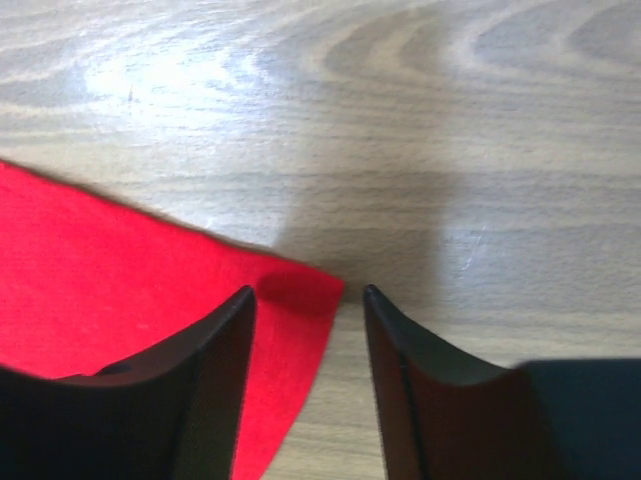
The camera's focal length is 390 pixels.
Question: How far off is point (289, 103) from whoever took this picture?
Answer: 13.0 cm.

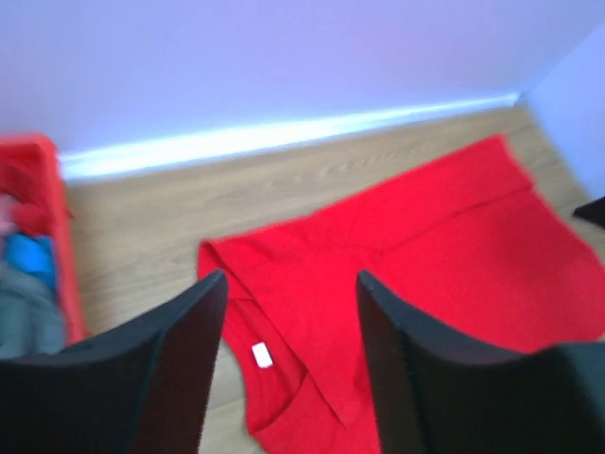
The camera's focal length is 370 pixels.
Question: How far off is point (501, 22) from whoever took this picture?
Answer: 54.6 cm.

